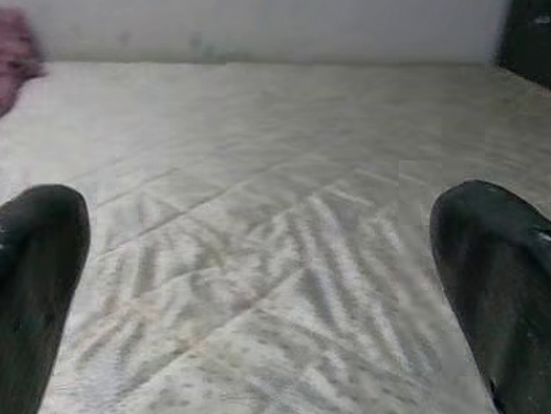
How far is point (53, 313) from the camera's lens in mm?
85

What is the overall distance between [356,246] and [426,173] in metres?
0.27

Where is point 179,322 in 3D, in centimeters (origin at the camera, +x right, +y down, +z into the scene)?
(-9.3, 11.2, 53.4)

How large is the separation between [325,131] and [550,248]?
94.4 cm

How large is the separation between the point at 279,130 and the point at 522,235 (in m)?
0.92

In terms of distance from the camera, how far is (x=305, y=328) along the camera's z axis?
54.3cm

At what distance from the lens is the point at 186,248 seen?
0.65 metres

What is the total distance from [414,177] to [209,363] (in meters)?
0.50

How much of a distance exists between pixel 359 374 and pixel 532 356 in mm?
440

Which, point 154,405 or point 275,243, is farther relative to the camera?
point 275,243

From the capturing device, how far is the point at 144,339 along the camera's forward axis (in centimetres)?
51.1

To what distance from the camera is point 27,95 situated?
1064 millimetres

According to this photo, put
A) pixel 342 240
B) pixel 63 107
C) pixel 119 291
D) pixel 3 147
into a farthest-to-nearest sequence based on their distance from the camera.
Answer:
pixel 63 107 → pixel 3 147 → pixel 342 240 → pixel 119 291

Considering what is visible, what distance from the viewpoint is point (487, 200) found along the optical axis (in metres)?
0.10

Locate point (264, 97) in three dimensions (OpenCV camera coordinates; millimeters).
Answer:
(-24, -231, 1153)

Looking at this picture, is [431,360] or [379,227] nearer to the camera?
[431,360]

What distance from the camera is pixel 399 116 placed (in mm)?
1108

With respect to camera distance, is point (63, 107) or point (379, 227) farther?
point (63, 107)

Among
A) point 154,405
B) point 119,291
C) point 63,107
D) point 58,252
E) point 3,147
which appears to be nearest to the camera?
point 58,252

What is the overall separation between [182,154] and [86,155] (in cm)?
15.0

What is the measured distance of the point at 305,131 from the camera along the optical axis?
1.00 m

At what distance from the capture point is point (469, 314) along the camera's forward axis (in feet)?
0.31

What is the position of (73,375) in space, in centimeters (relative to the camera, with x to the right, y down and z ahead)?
(-17.3, 14.4, 46.4)
